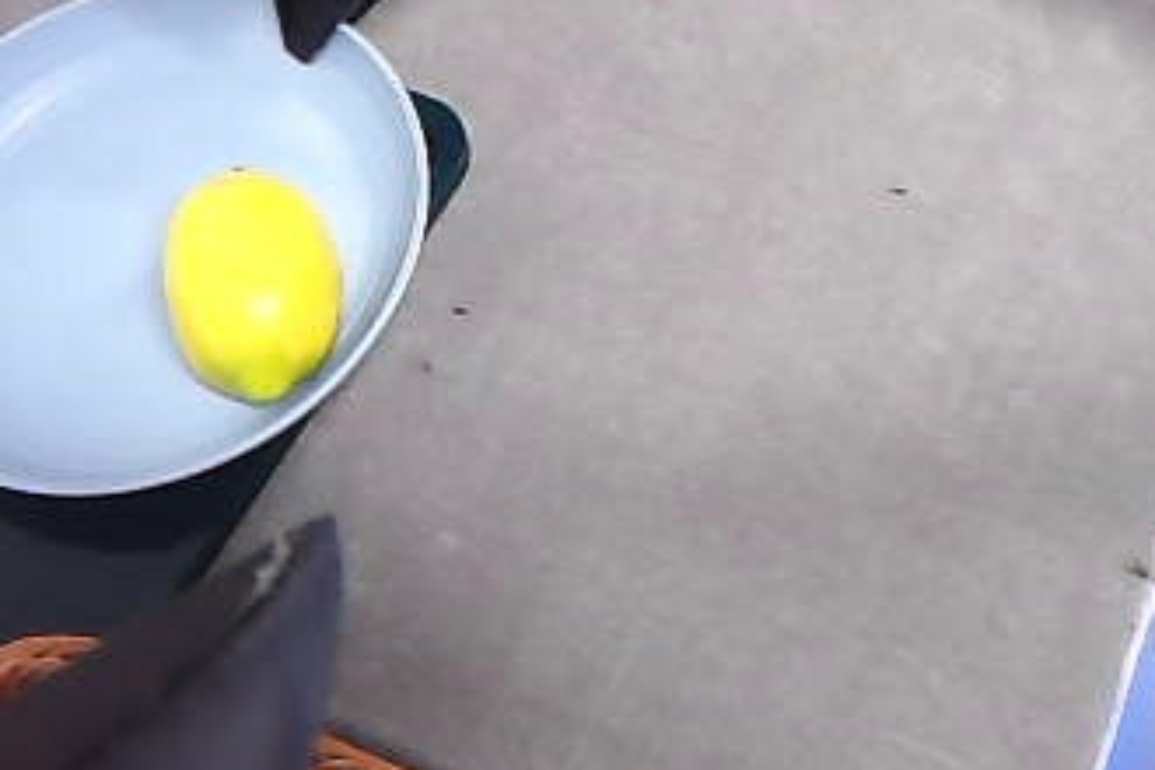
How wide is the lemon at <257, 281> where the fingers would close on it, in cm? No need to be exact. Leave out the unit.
6

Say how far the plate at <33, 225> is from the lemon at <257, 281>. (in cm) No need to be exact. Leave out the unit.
13

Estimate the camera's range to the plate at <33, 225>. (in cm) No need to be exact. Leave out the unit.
59

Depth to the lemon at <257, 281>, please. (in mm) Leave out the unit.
508

